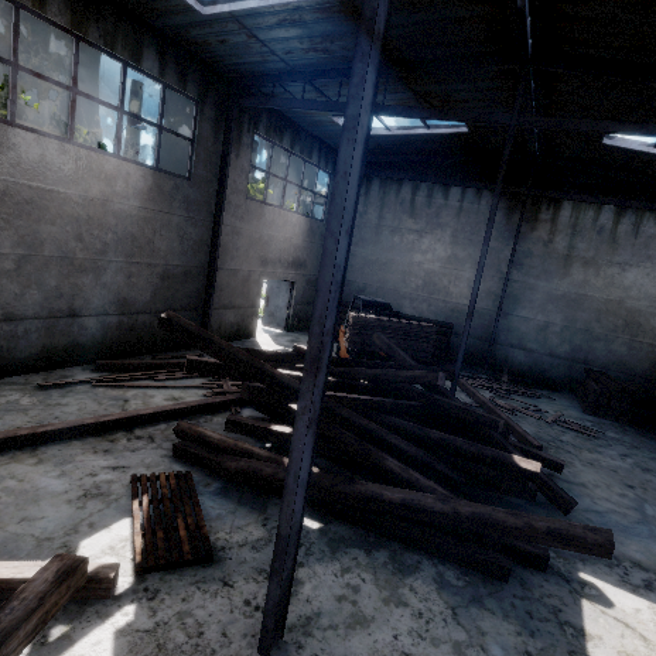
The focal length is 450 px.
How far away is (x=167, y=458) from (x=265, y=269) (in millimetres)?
10358

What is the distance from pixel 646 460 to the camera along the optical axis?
34.8 ft

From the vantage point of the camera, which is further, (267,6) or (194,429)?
(267,6)

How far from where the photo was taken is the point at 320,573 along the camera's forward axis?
5.26 m

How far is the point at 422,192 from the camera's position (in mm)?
19248

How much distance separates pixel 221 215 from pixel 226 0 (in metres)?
5.44

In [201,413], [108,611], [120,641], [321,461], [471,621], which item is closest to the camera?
[120,641]

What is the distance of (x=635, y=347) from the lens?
15980mm

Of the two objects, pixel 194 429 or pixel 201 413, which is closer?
pixel 194 429

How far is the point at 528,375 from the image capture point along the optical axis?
17.8 metres

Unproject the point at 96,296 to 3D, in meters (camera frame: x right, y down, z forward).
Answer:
(-5.32, -0.72, 11.22)

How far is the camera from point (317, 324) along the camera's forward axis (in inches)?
141

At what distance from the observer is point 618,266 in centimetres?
1607

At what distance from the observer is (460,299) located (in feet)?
61.8

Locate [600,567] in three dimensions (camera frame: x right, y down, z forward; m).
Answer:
(3.90, 3.43, 6.00)

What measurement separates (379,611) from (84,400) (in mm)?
7080

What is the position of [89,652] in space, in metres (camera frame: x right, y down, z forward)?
(-2.01, 2.77, 4.00)

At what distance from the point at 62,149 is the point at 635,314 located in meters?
18.2

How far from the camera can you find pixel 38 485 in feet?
20.7

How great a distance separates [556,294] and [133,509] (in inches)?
648

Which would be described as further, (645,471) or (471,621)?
(645,471)

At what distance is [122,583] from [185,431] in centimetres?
295

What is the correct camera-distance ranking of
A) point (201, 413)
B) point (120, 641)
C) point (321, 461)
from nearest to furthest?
point (120, 641) < point (321, 461) < point (201, 413)
